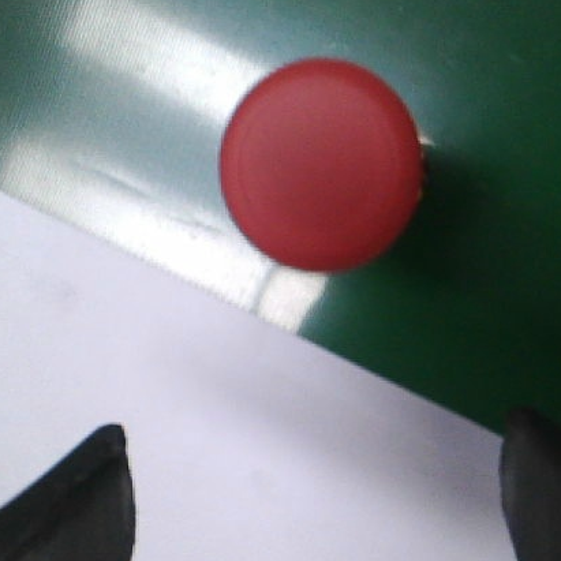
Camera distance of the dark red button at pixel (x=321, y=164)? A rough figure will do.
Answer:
4 inches
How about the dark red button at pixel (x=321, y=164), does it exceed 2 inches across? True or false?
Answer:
False
